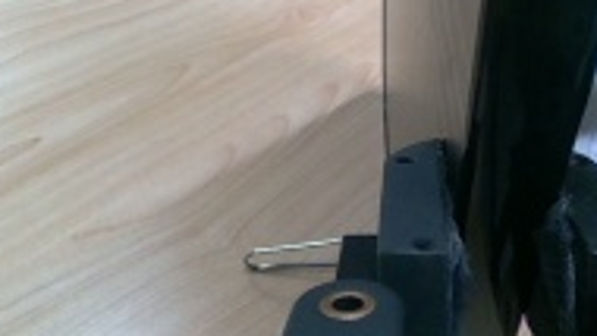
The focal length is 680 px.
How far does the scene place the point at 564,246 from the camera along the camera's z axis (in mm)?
75

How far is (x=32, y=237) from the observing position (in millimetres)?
326

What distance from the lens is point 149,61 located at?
0.42 m

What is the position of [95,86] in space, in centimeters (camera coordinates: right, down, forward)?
(-10.7, -4.4, 39.5)

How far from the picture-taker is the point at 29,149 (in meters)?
0.36

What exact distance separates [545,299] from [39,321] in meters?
0.26

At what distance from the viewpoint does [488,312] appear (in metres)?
0.09

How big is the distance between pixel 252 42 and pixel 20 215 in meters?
0.18

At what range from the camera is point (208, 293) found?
0.33 meters

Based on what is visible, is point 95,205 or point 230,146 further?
point 230,146

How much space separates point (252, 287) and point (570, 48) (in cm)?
28.1

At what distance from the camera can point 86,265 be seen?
322mm

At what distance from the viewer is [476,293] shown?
88 millimetres

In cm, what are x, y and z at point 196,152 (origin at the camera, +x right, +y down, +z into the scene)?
(-5.2, -0.8, 38.0)

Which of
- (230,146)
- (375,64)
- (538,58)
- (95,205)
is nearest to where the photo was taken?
(538,58)

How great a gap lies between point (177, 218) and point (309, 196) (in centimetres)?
7.1

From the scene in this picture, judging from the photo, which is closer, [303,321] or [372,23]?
[303,321]

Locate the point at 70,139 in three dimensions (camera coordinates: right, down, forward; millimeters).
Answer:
(-111, -14, 367)

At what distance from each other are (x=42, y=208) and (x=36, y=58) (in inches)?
4.04

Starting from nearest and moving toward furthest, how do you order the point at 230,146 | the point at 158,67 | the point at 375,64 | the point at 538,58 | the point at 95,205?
the point at 538,58, the point at 95,205, the point at 230,146, the point at 158,67, the point at 375,64

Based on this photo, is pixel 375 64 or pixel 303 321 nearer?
pixel 303 321

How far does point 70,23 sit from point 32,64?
4.1cm

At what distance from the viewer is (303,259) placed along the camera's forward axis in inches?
13.74
